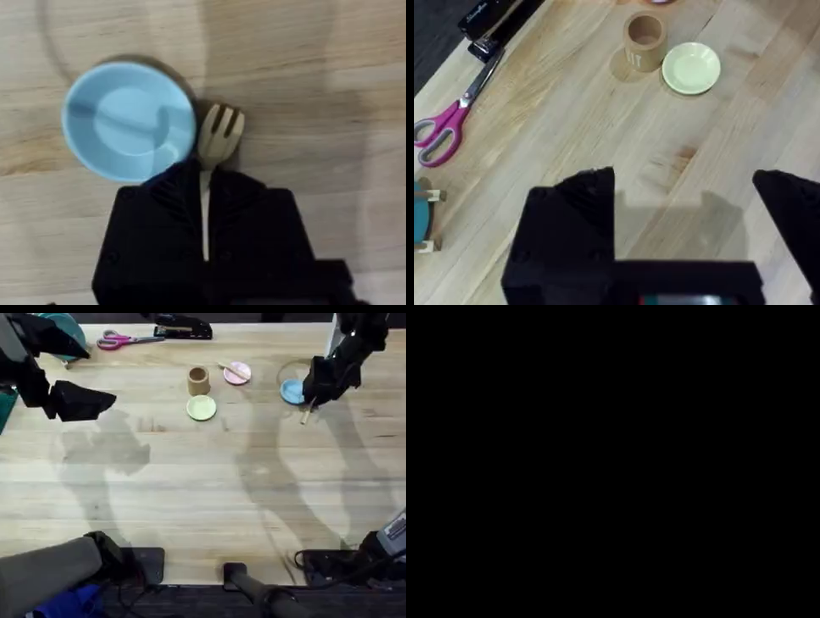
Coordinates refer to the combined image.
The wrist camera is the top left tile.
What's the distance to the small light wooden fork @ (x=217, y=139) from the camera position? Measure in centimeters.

20 centimeters

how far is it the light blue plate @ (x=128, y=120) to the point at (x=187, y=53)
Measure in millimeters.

54 millimeters

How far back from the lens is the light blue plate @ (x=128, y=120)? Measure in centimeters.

19 centimeters

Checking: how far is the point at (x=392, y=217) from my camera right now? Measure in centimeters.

23 centimeters

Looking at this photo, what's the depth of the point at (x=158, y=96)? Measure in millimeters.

182 millimeters

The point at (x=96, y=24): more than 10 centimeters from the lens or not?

yes

